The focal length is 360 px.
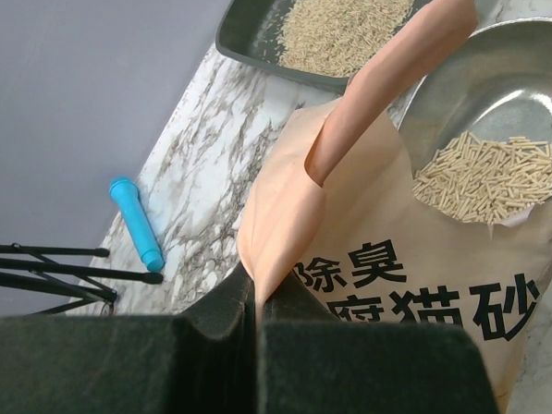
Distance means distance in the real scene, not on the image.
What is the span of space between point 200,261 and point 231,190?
10.6cm

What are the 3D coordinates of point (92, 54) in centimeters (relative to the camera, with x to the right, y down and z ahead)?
(-30.3, -25.4, 60.0)

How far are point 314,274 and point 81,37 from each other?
0.627m

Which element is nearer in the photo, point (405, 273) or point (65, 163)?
point (405, 273)

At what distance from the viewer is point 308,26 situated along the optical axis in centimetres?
49.4

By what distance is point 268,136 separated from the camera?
48.7 centimetres

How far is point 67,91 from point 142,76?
12.7 centimetres

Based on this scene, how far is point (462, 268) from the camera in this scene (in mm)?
151

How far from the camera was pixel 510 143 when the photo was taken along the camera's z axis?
173 millimetres

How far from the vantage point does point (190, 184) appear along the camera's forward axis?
577mm

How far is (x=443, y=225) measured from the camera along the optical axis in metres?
0.151

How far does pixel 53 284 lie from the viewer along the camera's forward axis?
52.6 cm

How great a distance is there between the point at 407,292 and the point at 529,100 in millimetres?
111

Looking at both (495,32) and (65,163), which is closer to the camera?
(495,32)

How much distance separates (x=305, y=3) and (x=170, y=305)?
474 millimetres

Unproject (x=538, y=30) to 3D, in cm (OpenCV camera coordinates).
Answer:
(10.8, -7.3, 14.6)

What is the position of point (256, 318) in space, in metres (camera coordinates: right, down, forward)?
(-0.004, 0.024, 0.079)

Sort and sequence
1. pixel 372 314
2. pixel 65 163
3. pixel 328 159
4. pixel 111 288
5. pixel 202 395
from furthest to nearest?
pixel 65 163 > pixel 111 288 > pixel 372 314 > pixel 328 159 > pixel 202 395

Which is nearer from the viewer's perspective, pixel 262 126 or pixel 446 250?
pixel 446 250

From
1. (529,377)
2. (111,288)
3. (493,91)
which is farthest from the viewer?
(111,288)

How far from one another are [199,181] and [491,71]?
45.1 cm

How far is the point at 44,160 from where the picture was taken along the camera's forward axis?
62.4cm

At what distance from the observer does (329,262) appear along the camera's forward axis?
139 millimetres
